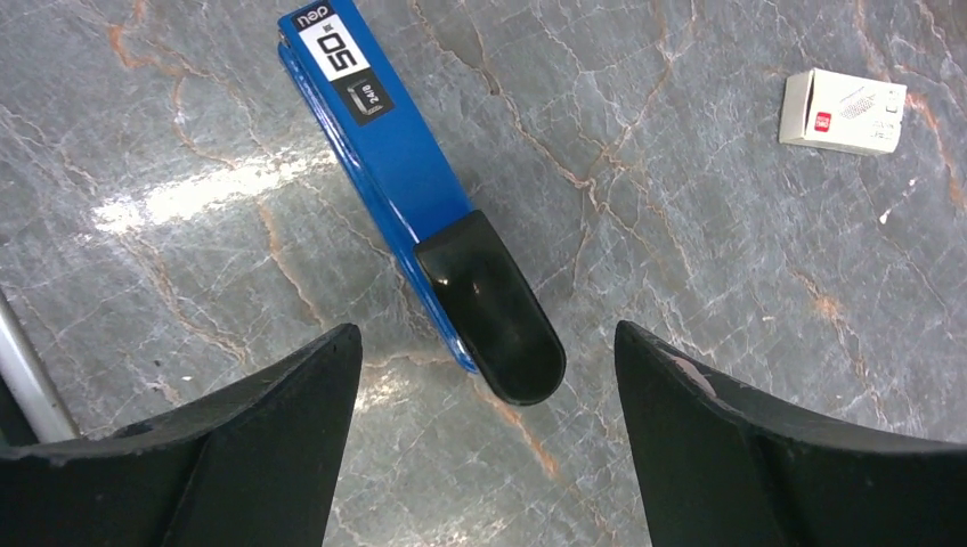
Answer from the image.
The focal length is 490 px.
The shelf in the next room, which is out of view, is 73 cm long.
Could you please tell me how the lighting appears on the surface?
Bright, with a glossy reflection at left
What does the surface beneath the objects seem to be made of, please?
Marble or a marble-look material
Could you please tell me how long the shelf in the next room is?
The shelf in the next room is 73 cm long.
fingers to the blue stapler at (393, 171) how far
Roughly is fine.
2 inches.
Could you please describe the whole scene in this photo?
A blue stapler with a black end lies on a grey, marble-patterned surface, with a small white box towards the upper right. Two dark gripper fingers reach in from the bottom corners. Part of a pale, rod-like edge is visible at the left.
